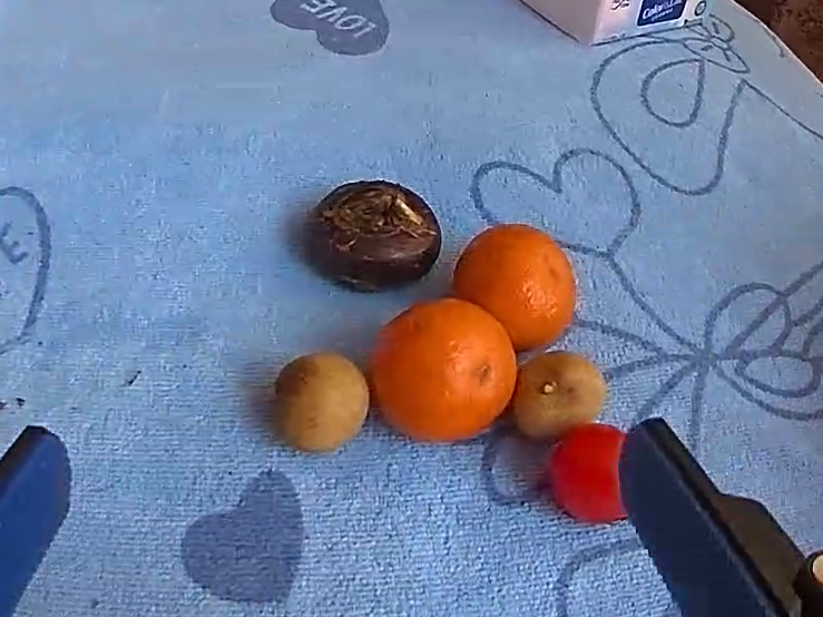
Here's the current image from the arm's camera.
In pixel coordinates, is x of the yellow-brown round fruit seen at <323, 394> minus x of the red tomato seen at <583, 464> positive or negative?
negative
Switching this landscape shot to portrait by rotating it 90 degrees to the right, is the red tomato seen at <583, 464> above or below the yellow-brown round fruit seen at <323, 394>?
below
